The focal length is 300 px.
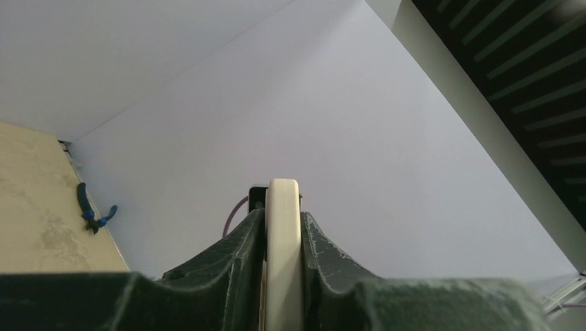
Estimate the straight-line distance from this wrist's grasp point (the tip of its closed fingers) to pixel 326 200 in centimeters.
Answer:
65.1

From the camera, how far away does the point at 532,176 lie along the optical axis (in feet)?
7.940

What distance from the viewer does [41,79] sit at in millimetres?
614

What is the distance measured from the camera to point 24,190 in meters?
0.588

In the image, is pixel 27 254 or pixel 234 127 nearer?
pixel 27 254

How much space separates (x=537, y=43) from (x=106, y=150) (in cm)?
262.1

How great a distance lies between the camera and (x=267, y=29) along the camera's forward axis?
867mm

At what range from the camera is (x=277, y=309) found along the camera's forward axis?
9.9 cm

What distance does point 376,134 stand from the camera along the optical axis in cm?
81.0

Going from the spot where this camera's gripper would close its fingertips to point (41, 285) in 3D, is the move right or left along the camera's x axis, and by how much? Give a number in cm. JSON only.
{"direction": "left", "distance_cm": 2.0}

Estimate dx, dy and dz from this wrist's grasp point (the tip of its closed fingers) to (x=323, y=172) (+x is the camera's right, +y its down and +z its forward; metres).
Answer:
(0.078, -0.014, 0.653)

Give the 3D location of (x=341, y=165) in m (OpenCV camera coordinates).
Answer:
(0.117, -0.008, 0.802)

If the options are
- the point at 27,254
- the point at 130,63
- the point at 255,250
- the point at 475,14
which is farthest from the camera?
the point at 475,14

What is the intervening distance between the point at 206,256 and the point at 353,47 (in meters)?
0.867

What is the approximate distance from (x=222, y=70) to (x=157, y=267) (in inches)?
22.59

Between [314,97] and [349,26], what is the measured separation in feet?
0.783

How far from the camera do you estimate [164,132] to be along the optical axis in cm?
83.6

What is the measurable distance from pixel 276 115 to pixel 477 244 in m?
0.631

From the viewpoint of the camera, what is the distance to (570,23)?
182.6 cm

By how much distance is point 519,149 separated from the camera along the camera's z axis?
8.054 ft

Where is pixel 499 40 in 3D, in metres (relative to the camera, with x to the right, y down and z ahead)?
(1.526, -0.965, 2.213)

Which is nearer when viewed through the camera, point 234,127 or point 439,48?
point 234,127

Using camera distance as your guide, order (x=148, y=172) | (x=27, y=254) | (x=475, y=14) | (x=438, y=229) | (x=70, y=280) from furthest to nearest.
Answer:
(x=475, y=14) → (x=148, y=172) → (x=438, y=229) → (x=27, y=254) → (x=70, y=280)

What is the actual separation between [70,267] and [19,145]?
11.89 inches

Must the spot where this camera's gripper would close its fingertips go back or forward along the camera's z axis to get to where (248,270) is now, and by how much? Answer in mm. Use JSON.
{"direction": "back", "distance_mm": 44}

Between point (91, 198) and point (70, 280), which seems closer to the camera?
point (70, 280)

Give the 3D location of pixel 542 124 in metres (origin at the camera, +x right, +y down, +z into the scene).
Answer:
(1.902, -0.339, 2.276)
